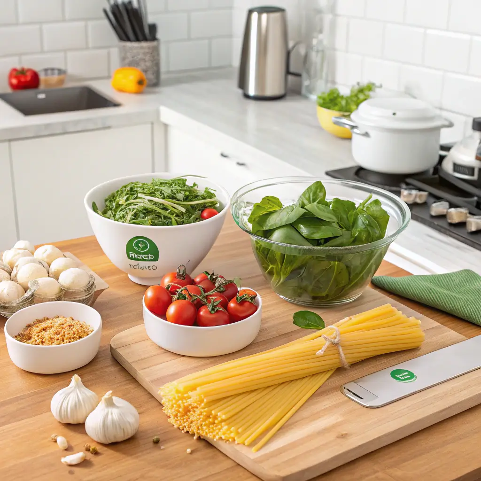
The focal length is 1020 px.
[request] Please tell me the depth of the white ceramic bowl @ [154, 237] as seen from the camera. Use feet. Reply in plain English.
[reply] About 4.6 ft from the camera.
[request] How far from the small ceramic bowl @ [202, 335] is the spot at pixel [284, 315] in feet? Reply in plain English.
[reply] roughly 0.6 ft
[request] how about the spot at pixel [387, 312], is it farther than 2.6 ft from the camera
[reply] Yep
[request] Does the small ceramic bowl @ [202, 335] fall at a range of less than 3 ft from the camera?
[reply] Nope
